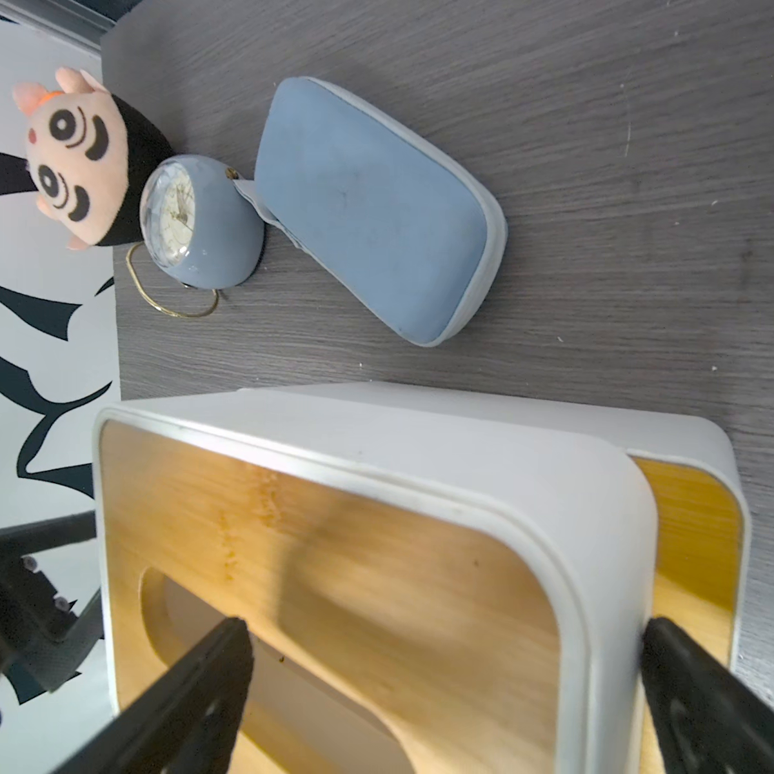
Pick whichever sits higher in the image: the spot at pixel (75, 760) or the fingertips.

In the image, the fingertips appear higher than the spot at pixel (75, 760).

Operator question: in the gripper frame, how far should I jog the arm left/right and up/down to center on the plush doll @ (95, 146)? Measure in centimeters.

Move 27.0cm to the left and 9.6cm up.

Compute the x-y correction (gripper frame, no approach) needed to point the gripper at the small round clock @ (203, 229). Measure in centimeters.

Shift 17.0cm to the left and 4.7cm up.

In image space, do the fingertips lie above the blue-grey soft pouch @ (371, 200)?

No.

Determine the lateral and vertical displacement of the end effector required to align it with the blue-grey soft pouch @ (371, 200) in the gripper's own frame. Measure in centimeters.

Move 4.2cm to the left and 7.0cm up.

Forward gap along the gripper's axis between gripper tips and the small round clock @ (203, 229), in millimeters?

Approx. 246mm.

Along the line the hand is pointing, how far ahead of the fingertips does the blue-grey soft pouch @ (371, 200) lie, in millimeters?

About 177mm, forward only.

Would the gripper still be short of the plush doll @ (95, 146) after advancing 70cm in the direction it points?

no

